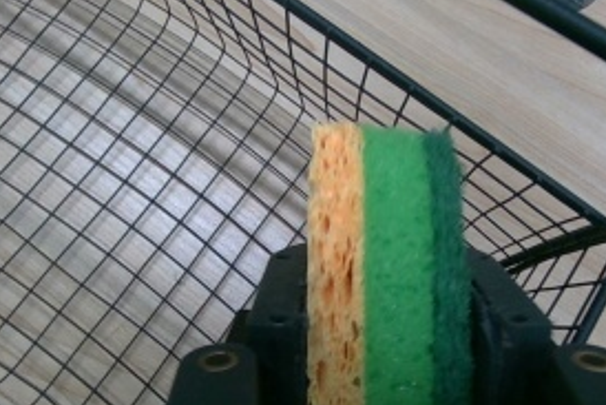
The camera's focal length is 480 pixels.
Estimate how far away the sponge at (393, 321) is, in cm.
7.6
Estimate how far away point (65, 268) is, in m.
0.174
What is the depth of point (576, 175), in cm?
20.2
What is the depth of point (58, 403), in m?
0.163
